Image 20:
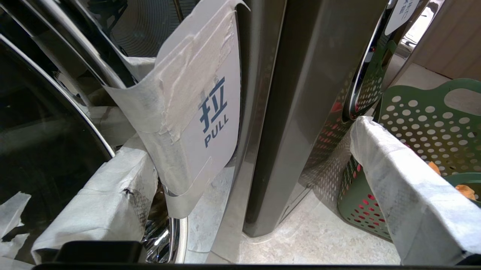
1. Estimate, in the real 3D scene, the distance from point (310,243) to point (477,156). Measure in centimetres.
45.8 centimeters
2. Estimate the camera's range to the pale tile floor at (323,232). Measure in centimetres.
67.2 centimeters
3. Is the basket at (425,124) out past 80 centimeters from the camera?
nope
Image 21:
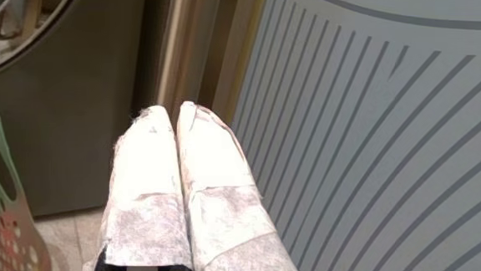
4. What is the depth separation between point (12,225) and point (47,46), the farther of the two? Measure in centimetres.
12.7 centimeters
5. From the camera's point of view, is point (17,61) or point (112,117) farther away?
point (112,117)
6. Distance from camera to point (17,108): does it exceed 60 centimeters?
yep
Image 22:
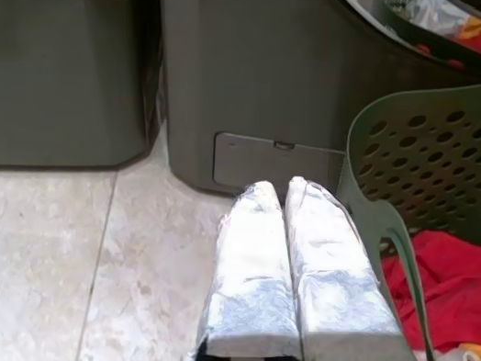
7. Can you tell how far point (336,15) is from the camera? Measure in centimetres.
53.3 centimeters
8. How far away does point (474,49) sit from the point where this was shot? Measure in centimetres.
54.0 centimeters
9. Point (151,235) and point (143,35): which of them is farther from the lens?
point (151,235)
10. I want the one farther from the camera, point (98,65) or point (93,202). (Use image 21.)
point (93,202)
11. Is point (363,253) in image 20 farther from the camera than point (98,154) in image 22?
nope
